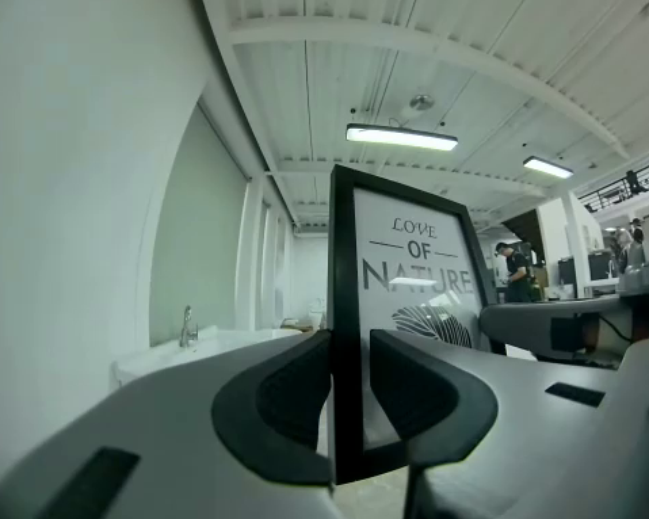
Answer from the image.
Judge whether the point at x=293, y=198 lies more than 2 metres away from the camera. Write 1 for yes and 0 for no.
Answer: 1
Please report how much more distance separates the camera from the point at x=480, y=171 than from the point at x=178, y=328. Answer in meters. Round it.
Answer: 1.3 metres
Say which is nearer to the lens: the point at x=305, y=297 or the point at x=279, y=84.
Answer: the point at x=279, y=84
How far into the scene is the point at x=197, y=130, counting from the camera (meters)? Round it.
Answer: 1.3 metres
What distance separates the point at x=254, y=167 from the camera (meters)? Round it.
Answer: 2.4 metres
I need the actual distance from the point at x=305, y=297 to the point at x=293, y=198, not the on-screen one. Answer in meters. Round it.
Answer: 2.5 metres
